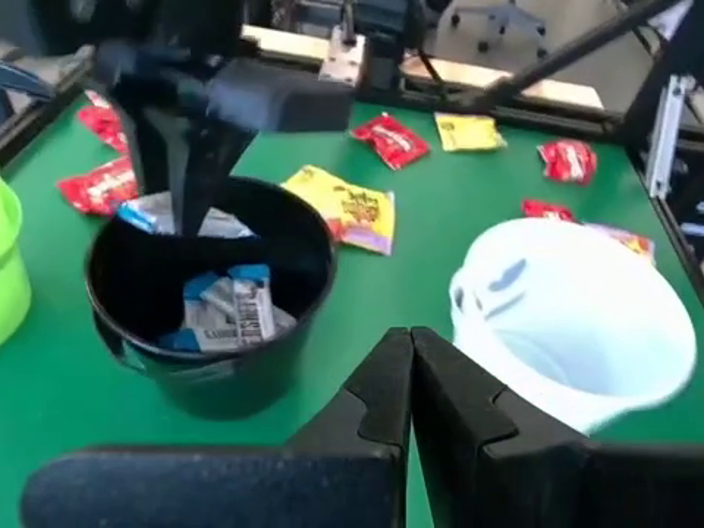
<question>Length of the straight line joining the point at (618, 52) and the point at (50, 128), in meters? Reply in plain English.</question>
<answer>~3.174 m</answer>
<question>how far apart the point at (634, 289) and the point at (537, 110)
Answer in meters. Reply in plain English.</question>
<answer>Straight line: 0.432 m.</answer>
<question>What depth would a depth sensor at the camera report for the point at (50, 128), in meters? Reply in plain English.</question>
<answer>It's roughly 0.536 m from the lens.</answer>
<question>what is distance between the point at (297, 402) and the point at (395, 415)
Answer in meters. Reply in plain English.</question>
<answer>Around 0.303 m, point to point.</answer>
